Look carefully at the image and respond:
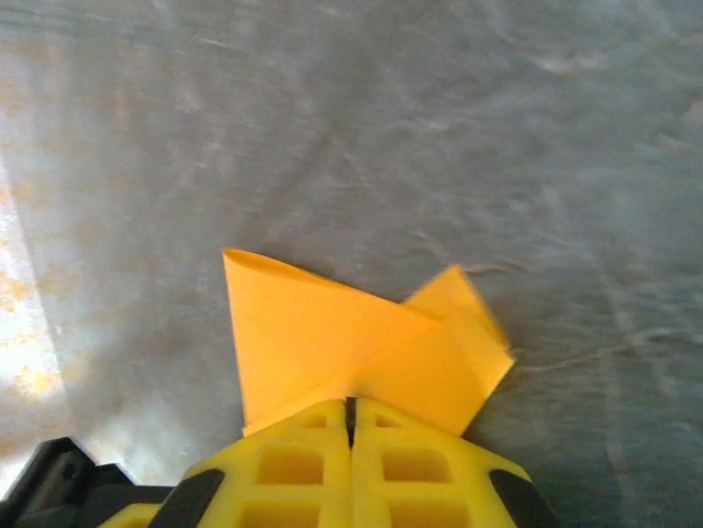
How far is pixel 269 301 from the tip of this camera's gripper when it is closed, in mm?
38

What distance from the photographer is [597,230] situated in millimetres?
52

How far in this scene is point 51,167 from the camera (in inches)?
12.55

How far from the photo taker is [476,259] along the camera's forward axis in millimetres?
66

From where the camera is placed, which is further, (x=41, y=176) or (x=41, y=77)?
(x=41, y=176)

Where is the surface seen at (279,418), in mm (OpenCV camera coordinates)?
(-21, 44, 120)

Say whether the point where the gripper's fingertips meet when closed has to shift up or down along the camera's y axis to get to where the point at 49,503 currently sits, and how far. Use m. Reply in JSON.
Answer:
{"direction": "down", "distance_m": 0.050}

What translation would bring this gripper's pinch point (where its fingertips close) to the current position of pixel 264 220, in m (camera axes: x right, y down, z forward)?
(-0.024, -0.045, 0.015)

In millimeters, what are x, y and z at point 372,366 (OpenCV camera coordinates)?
(3, 21, 86)

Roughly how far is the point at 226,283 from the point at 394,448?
80mm

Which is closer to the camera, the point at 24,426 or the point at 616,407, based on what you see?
the point at 616,407

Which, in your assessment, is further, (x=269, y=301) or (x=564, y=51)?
(x=269, y=301)

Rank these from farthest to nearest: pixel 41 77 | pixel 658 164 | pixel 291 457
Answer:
pixel 41 77 → pixel 291 457 → pixel 658 164

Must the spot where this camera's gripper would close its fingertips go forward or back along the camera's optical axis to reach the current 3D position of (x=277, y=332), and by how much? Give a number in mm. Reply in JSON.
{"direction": "forward", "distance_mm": 18}

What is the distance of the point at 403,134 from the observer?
71 mm

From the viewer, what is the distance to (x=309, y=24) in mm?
82

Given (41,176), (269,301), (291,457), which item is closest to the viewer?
(291,457)

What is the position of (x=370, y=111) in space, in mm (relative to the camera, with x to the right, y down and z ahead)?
(3, -26, 75)

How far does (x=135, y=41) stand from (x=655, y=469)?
0.585 ft

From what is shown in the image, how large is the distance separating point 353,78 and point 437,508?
70 millimetres

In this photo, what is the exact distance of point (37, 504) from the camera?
0.488 ft

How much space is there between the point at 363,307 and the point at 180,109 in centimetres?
9.1

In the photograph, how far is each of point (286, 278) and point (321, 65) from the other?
0.157ft

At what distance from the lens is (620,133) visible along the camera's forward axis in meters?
0.048

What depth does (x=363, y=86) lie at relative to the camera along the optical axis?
0.246ft

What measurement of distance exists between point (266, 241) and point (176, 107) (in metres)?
0.059

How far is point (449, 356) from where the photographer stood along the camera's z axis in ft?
0.235
